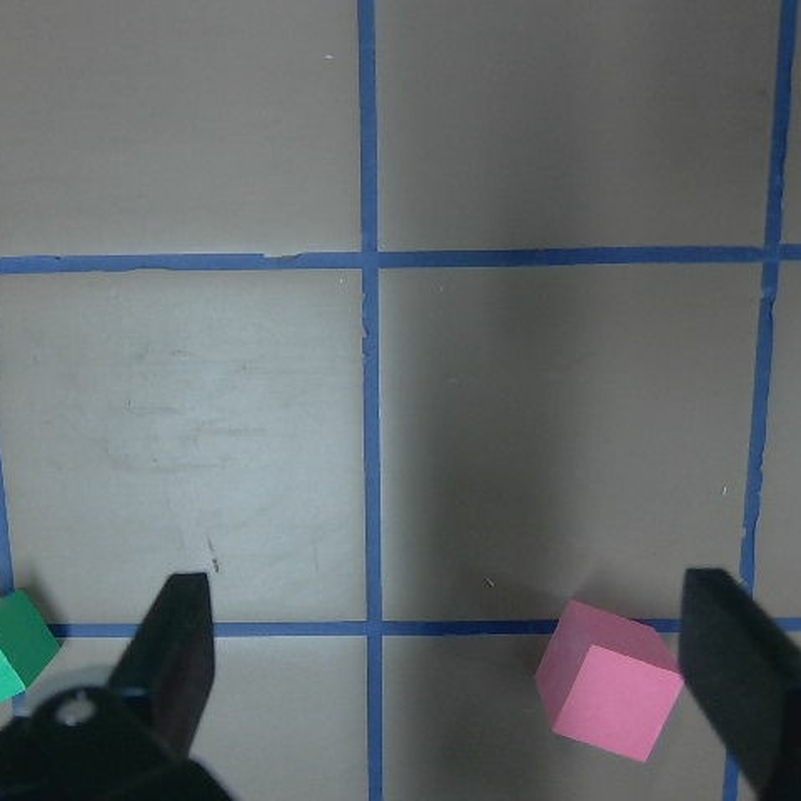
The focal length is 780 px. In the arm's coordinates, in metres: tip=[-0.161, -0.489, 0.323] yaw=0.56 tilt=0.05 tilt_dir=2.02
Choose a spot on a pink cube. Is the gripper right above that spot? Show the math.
Pink cube: at (611, 683)
Going straight down, the gripper lands at: (417, 380)
Error right in the picture ≈ 0.108 m
Error up in the picture ≈ -0.167 m
Picture right, in the arm's axes = (cos(yaw), sin(yaw)) = (cos(0.56), sin(0.56)) = (0.847, 0.531)
Picture up, in the arm's axes = (-sin(yaw), cos(yaw)) = (-0.531, 0.847)
Move = error right × picture right + error up × picture up = 0.108 × (0.847, 0.531) + (-0.167) × (-0.531, 0.847) = (0.180, -0.084) m
Goal = tip + move = (-0.161, -0.489) + (0.180, -0.084) = (0.019, -0.573) m
Distance to move = √(0.180² + (-0.084)²) = 0.199 m
Lined up (within 0.02 m)? 0.199 ≥ 0.02, so no
